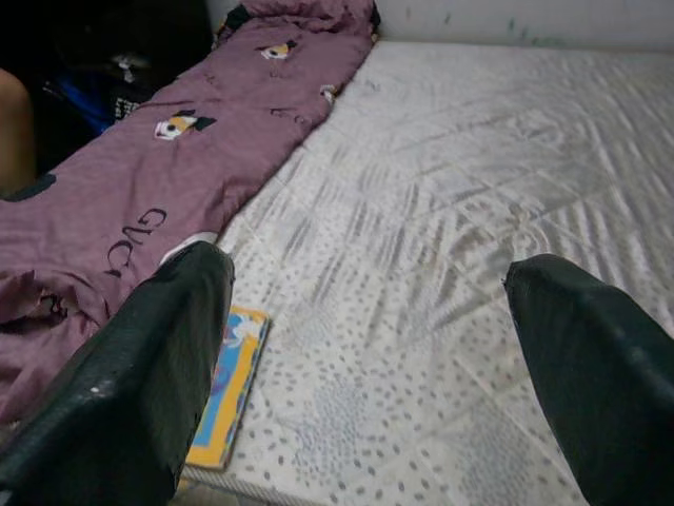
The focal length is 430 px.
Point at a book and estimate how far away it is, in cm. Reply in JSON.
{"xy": [246, 329], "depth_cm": 51.4}
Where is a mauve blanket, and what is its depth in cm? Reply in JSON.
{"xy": [164, 179], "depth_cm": 74.3}
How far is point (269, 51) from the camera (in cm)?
122.3
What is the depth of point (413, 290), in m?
0.561
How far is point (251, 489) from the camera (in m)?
0.389
